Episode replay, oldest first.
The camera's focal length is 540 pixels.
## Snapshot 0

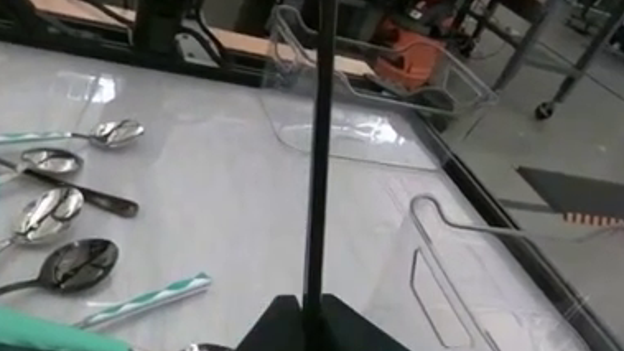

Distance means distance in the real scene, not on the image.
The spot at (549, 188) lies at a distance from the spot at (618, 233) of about 278.2 cm.
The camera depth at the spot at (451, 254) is 54.3 cm.
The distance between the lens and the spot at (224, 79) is 67.7 cm.
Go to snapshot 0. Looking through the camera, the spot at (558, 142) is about 372.2 cm away.
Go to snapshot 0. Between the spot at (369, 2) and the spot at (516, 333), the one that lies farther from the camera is the spot at (369, 2).
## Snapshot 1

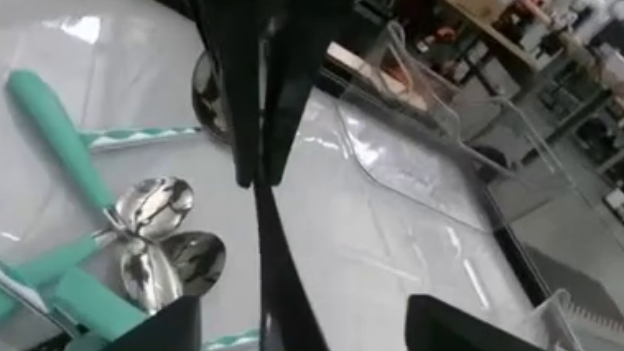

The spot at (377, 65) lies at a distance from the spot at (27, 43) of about 38.3 cm.
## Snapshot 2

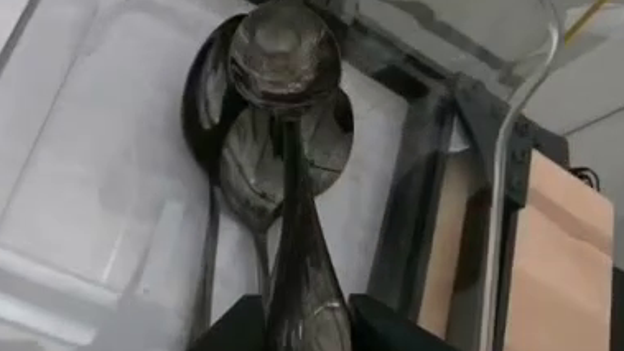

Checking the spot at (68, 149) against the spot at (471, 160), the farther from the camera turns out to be the spot at (471, 160).
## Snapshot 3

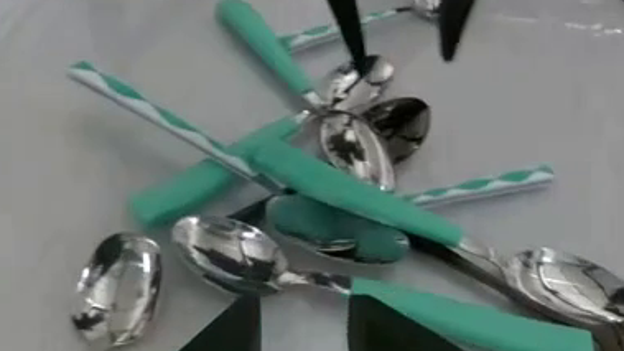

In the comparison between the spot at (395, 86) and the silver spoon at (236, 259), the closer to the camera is the silver spoon at (236, 259).
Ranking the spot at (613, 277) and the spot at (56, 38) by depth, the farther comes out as the spot at (56, 38).
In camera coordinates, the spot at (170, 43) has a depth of 35.8 cm.
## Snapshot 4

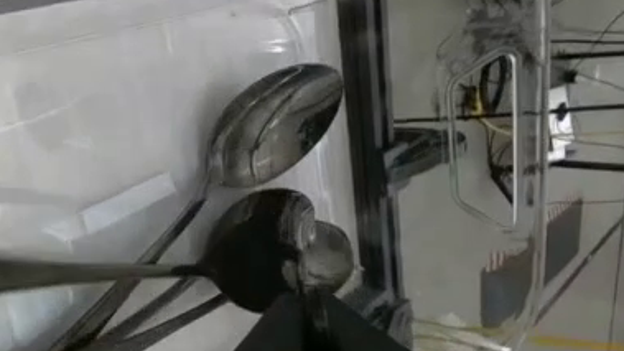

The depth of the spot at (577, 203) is 351.3 cm.
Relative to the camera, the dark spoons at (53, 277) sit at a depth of 17.1 cm.
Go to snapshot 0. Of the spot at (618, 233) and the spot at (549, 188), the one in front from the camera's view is the spot at (618, 233).
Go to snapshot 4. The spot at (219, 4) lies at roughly 22.2 cm from the camera.
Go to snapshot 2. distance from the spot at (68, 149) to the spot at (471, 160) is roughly 20.9 cm
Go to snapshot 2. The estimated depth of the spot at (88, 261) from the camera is 19.5 cm.
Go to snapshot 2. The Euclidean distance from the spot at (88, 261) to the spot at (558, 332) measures 27.2 cm.
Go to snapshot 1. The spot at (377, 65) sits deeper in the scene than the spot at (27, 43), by 27.0 cm.
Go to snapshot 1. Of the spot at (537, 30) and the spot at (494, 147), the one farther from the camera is the spot at (537, 30).
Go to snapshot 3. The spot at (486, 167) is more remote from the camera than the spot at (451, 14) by 8.8 cm.
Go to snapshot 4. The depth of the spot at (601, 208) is 390.9 cm.
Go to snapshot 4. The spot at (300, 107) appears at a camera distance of 23.2 cm.
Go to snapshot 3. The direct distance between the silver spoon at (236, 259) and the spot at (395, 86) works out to 18.7 cm.
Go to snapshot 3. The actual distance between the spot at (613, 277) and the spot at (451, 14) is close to 14.6 cm.
